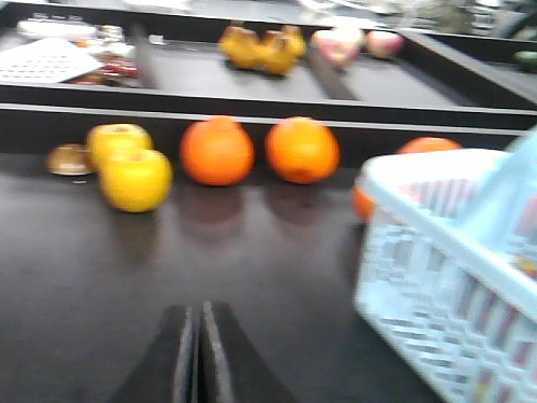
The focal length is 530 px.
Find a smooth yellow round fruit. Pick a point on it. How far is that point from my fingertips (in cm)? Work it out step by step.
Where the fingertips would meet: pixel (198, 344), depth ≈ 12.0 cm
Smooth yellow round fruit: pixel (137, 177), depth ≈ 63.8 cm
Forward = object depth − fingertip depth = 63.8 − 12.0 = 51.8 cm
Right of the fingertips ≈ -7.1 cm
Down from the fingertips ≈ -7.0 cm
Straight-line distance = √(forward² + right² + down²) = √(51.8² + (-7.1)² + (-7.0)²) = 52.8 cm
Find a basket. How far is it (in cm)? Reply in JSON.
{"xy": [454, 289], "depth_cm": 40.2}
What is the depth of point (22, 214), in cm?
63.8
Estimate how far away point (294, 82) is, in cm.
127.7
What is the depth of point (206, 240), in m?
0.631
